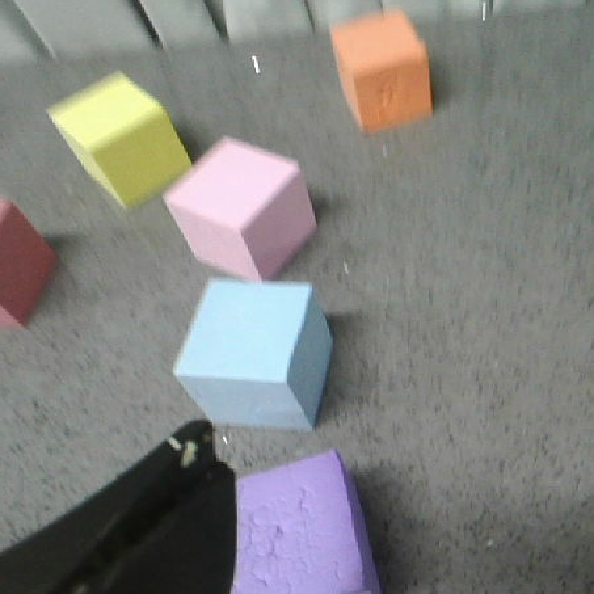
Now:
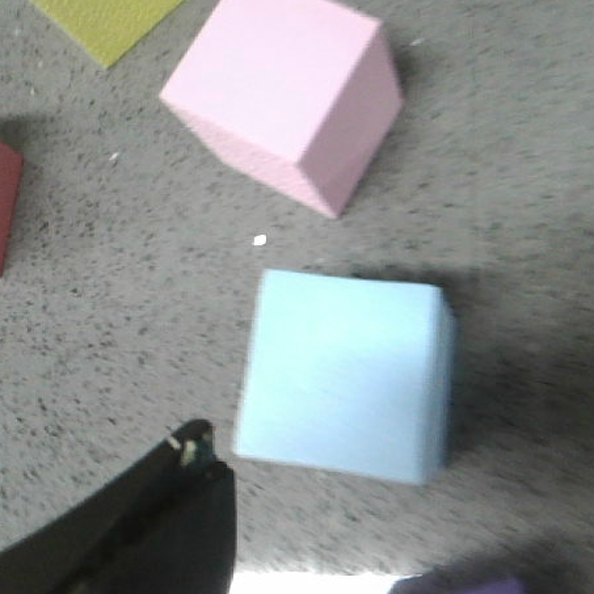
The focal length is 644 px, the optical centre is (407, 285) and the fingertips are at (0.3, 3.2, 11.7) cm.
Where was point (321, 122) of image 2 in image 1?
[258, 210]
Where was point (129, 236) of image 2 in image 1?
[121, 301]
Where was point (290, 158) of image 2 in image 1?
[238, 227]
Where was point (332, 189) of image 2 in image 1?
[262, 262]
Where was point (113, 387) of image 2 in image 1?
[93, 390]
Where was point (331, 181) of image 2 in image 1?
[262, 254]
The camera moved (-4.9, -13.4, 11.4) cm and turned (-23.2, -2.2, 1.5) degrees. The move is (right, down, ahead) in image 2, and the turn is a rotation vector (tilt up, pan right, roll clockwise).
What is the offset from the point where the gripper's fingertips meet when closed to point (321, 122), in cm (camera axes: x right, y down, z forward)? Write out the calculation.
Same point in image 1: (258, 210)
Lens distortion: small
With the camera's turn undone = (258, 210) rotated by (23.2, 2.2, -1.5) degrees = (259, -78)
Parallax in y = -78 - 122 = -200 px
Pixels from centre = -78 - 285 = -363 px
Depth = (focal length · move down - pixels from centre · move ahead) / parallax = (644 · (-13.4) - (-363) · 11.4) / (-200) = (-8629.6 - (-4138.2)) / (-200) = -4491.4 / (-200) = 22.5 cm
Right of the camera = (x - centre x) · depth / focal length = (321 - 407) · 22.5 / 644 = -3.0 cm
Down from the camera = (y - centre y) · depth / focal length = (122 - 285) · 22.5 / 644 = -5.7 cm
From the fingertips = (right, down, depth) - fingertips = (-3.0, -5.7, 22.5) - (0.3, 3.2, 11.7) = (-3.3, -8.9, 10.8) cm
Would closing now pinch that exact spot? no
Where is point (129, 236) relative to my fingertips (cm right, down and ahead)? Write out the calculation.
Same point in image 1: (121, 301)
Lens distortion: small
With the camera's turn undone = (121, 301) rotated by (23.2, 2.2, -1.5) degrees = (128, 38)
Parallax in y = 38 - 236 = -198 px
Pixels from centre = 38 - 285 = -247 px
Depth = (focal length · move down - pixels from centre · move ahead) / parallax = (644 · (-13.4) - (-247) · 11.4) / (-198) = (-8629.6 - (-2815.8)) / (-198) = -5813.8 / (-198) = 29.4 cm
Right of the camera = (x - centre x) · depth / focal length = (129 - 407) · 29.4 / 644 = -12.7 cm
Down from the camera = (y - centre y) · depth / focal length = (236 - 285) · 29.4 / 644 = -2.2 cm
From the fingertips = (right, down, depth) - fingertips = (-12.7, -2.2, 29.4) - (0.3, 3.2, 11.7) = (-13.0, -5.4, 17.7) cm
Would closing now pinch that exact spot? no
